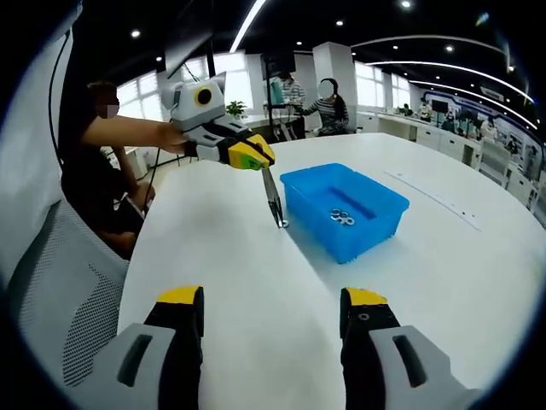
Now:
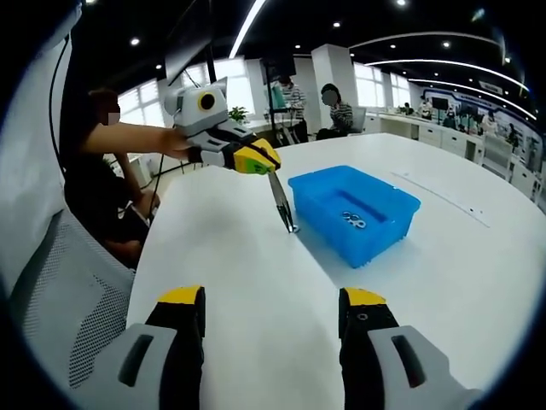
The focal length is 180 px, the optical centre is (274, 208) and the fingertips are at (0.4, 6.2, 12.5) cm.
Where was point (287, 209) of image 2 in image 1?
[278, 204]
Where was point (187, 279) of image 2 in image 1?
[181, 272]
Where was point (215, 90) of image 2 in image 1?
[212, 86]
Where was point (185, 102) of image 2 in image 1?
[182, 96]
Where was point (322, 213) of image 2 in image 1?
[311, 210]
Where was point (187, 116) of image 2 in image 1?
[183, 111]
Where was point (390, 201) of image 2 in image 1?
[379, 199]
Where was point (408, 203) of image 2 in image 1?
[397, 202]
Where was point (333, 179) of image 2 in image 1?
[325, 176]
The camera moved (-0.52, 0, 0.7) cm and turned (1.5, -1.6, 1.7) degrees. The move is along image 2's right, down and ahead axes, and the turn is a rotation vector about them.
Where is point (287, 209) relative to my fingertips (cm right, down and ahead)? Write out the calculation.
In image 1: (278, 204)
Lens distortion: small
Without the rotation = (278, 204) rotated by (-1.5, 1.6, -1.7) degrees = (283, 209)
Shift in x = 283 − 287 = -4 px, too small to triangulate
Estimated depth ≈ 22.7 cm
Right of the camera = (x − centre x) × depth / focal length = (287 − 274) × 22.7 / 180 = 1.6 cm
Down from the camera = (y − centre y) × depth / focal length = (209 − 208) × 22.7 / 180 = 0.1 cm
Offset = (right, down, depth) − fingertips = (1.6, 0.1, 22.7) − (0.4, 6.2, 12.5) = (1.2, -6.1, 10.2) cm
Between the fingers? no
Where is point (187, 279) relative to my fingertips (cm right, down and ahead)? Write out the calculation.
In image 1: (181, 272)
Lens distortion: too large to triangulate
Estimated depth ≈ 19.5 cm
Right of the camera ≈ -11.0 cm
Down from the camera ≈ 9.0 cm
Offset = (right, down, depth) − fingertips = (-11.0, 9.0, 19.5) − (0.4, 6.2, 12.5) = (-11.4, 2.8, 7.0) cm
Between the fingers? no
